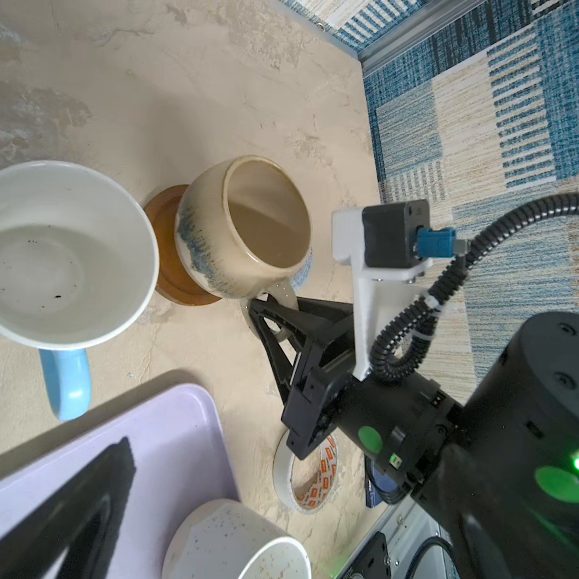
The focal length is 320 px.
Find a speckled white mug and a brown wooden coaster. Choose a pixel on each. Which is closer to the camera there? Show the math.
Speckled white mug: at (227, 544), depth: about 23.7 cm
Brown wooden coaster: at (179, 288), depth: about 29.6 cm
Depths: 23.7 < 29.6
Closer: speckled white mug
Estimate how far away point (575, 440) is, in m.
0.104
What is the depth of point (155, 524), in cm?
26.9
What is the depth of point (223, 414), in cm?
32.7
